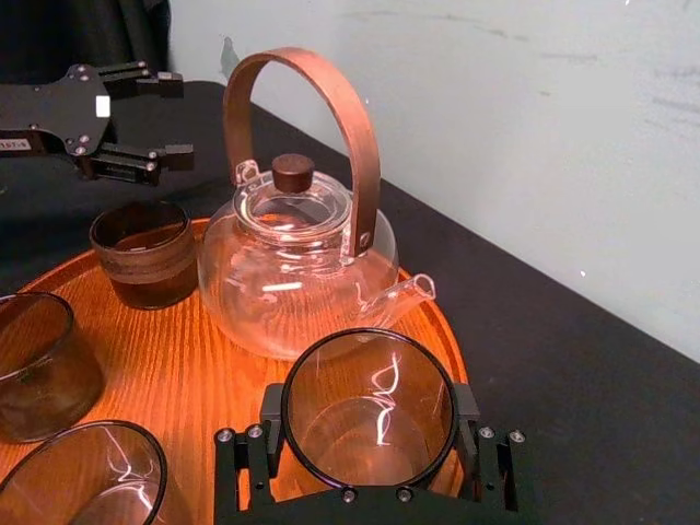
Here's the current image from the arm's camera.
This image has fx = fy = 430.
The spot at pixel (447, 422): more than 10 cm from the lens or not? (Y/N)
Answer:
Y
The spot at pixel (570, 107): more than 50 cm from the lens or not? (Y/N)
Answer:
N
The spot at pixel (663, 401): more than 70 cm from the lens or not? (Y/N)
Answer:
N
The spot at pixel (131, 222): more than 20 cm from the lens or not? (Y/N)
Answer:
Y
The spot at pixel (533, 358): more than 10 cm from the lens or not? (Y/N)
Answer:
Y
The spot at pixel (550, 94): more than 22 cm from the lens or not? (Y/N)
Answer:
Y
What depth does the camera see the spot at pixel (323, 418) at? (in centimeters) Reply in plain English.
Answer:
Along the camera's viewing axis, the spot at pixel (323, 418) is 19.8 cm out.
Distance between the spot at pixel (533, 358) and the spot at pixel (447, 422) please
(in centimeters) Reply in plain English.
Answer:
As the crow flies, the spot at pixel (533, 358) to the spot at pixel (447, 422) is 17.8 cm.
